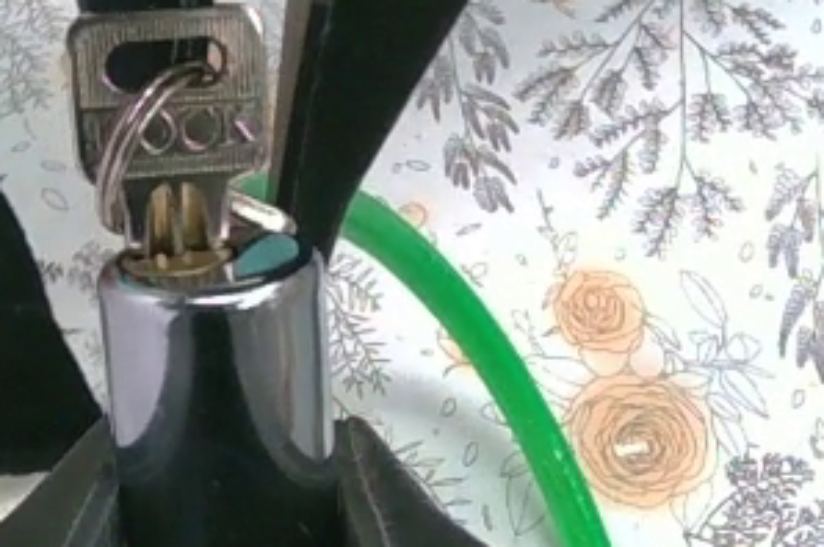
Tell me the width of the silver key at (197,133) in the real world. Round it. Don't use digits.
Two centimetres.
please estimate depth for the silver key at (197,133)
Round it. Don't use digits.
Eleven centimetres.
